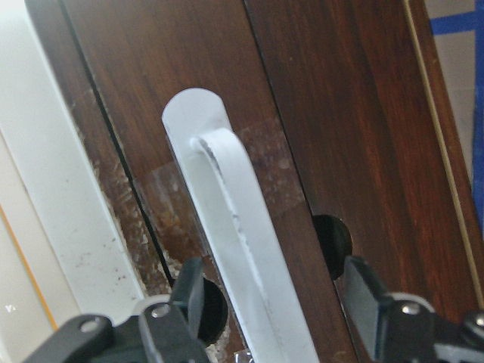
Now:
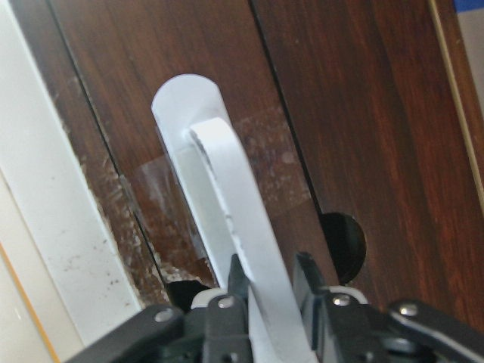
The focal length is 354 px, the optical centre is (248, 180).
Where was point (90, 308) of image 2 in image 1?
[99, 303]
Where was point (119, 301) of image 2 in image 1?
[125, 295]
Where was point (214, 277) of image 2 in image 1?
[218, 272]
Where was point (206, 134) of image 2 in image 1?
[216, 142]
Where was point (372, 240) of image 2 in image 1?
[358, 241]
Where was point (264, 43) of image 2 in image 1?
[262, 60]
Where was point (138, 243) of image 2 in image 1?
[145, 241]
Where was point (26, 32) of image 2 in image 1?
[47, 47]
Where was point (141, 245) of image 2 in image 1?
[148, 243]
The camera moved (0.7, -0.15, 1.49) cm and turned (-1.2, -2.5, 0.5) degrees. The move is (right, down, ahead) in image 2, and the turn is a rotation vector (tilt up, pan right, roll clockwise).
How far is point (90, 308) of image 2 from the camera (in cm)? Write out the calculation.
Same point in image 1: (99, 303)
Lens distortion: small
Corrected for the turn = (99, 303) rotated by (1.2, 2.5, -0.5) degrees = (119, 294)
Shift in x = 119 - 90 = 29 px
Pixels from centre = 119 - 248 = -129 px
Depth = (focal length * move right - pixels from centre * move ahead) / shift = (354 * 0.7 - (-129) * 1.49) / 29 = (247.8 - (-192.21)) / 29 = 440.01 / 29 = 15.2 cm
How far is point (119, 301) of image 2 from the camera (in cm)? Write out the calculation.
Same point in image 1: (125, 295)
Lens distortion: small
Corrected for the turn = (125, 295) rotated by (1.2, 2.5, -0.5) degrees = (144, 286)
Shift in x = 144 - 119 = 25 px
Pixels from centre = 144 - 248 = -104 px
Depth = (focal length * move right - pixels from centre * move ahead) / shift = (354 * 0.7 - (-104) * 1.49) / 25 = (247.8 - (-154.96)) / 25 = 402.76 / 25 = 16.1 cm
